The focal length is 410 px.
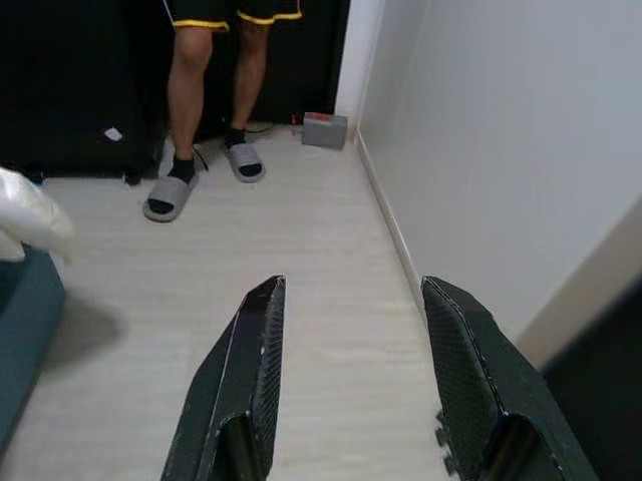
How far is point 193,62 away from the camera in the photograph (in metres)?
1.092

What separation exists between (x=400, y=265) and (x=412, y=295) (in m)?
0.125

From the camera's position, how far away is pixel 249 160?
1.488 m

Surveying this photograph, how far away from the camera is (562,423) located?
67 mm

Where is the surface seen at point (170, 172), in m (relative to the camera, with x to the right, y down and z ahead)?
(-0.505, -0.206, 1.348)

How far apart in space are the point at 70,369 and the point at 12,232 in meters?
0.475

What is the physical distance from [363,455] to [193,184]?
3.282 feet

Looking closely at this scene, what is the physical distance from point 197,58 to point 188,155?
345 millimetres

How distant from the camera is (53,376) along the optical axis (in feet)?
2.978

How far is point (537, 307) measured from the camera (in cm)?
68.7

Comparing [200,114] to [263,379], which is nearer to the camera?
[263,379]

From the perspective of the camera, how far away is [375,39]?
1477 mm

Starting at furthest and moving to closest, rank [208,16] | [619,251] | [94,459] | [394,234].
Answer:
[394,234]
[208,16]
[94,459]
[619,251]

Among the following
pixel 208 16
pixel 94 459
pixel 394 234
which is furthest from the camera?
pixel 394 234

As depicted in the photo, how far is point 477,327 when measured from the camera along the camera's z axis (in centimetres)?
8.3

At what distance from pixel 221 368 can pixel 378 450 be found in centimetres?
91.2

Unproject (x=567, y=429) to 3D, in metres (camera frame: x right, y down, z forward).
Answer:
(0.039, 0.031, 0.066)

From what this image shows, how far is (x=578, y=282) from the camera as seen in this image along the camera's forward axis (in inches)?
24.38

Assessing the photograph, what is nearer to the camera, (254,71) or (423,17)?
(423,17)

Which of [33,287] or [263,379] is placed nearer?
[263,379]

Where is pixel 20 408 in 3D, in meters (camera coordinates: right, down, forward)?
(-0.637, 0.364, 0.858)

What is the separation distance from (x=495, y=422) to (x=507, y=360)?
0.039ft

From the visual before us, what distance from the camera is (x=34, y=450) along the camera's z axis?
0.813 metres
